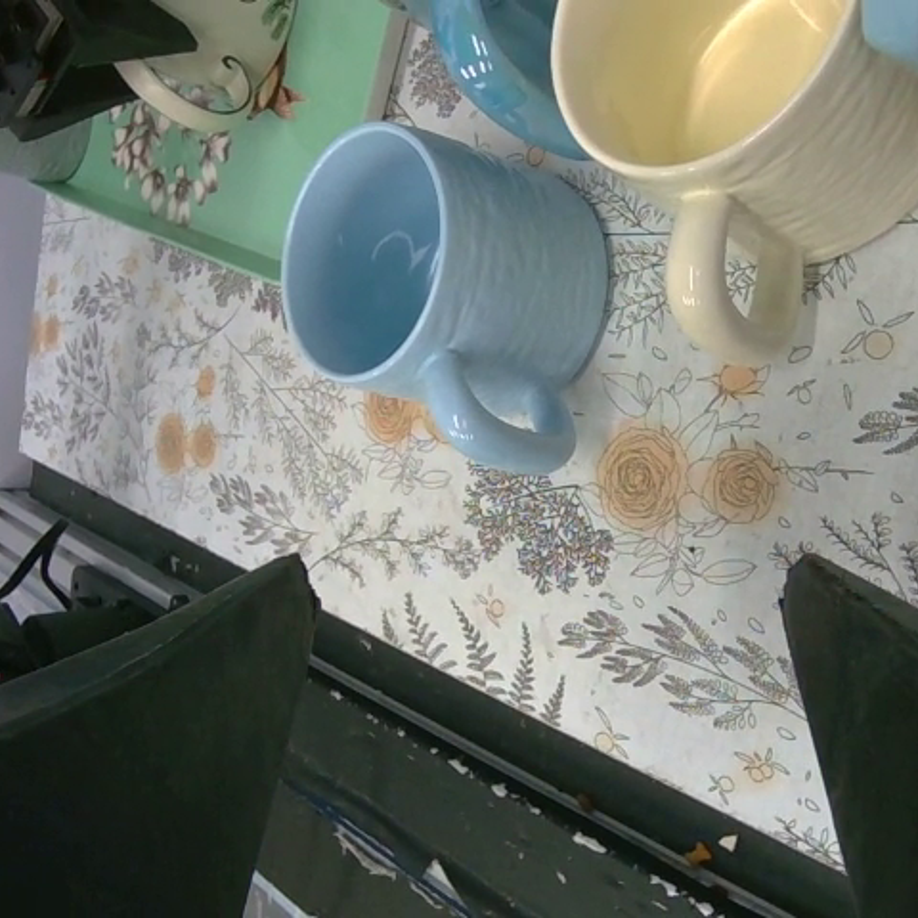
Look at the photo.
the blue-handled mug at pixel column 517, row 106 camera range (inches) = 9.8
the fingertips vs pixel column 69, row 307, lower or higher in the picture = lower
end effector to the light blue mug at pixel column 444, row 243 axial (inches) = 5.5
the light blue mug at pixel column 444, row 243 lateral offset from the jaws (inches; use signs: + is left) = 1.3
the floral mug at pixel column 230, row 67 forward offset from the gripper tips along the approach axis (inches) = 14.6
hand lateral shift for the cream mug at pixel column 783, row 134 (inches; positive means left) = -2.2
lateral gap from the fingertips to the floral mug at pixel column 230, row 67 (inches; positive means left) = 6.8
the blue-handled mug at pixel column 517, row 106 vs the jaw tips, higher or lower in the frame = higher
